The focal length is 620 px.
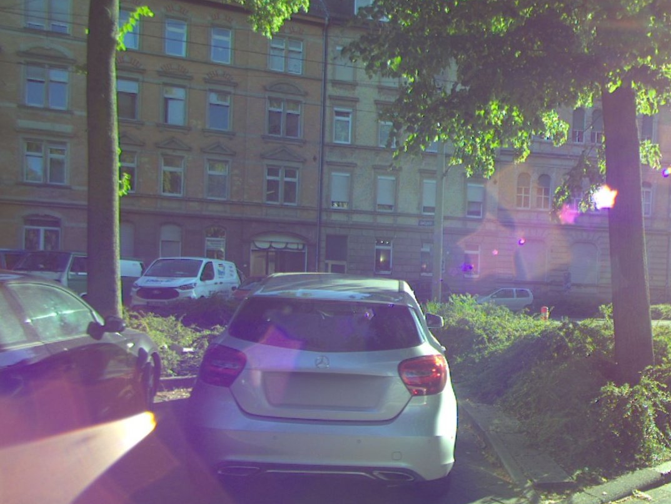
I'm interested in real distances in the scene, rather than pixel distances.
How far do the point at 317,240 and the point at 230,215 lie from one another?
4978 millimetres

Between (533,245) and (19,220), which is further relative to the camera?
(533,245)

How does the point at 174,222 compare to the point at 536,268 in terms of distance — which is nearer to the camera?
the point at 174,222

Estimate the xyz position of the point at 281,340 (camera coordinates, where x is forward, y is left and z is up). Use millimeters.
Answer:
(3786, 321, -518)

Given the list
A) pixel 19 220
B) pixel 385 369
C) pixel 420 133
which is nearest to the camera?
pixel 385 369

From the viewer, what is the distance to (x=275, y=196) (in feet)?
117

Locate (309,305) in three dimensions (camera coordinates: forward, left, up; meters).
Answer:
(4.00, 0.16, -0.33)

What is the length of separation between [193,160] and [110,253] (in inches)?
1069

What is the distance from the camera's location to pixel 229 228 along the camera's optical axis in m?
34.8

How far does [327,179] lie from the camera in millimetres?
36174

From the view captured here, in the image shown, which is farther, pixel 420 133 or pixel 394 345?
pixel 420 133

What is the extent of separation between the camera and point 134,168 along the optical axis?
33655 mm

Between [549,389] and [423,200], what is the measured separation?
104 feet

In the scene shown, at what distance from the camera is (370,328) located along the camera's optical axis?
4030 millimetres

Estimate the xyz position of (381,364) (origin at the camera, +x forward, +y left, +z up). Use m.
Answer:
(3.70, -0.28, -0.66)

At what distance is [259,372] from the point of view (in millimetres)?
3785

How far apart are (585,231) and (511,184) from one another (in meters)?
5.62

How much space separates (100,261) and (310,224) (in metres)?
28.0

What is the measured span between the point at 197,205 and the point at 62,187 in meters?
6.36

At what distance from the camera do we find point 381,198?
120 feet

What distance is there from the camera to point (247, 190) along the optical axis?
3495 cm

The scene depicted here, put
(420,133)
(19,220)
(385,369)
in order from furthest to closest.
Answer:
(19,220) → (420,133) → (385,369)

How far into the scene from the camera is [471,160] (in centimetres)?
1013
